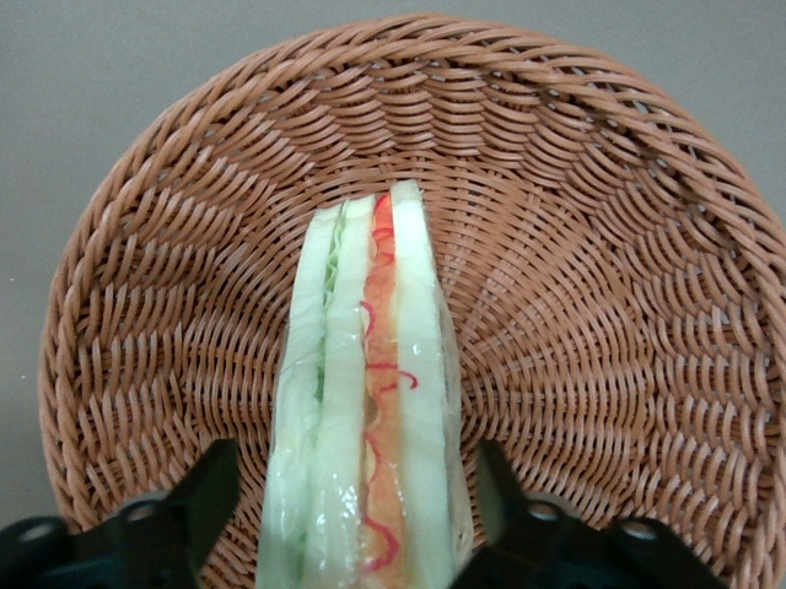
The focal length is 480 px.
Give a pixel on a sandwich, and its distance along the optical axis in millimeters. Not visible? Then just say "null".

(370, 406), 135 mm

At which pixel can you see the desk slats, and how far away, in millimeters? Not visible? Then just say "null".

null

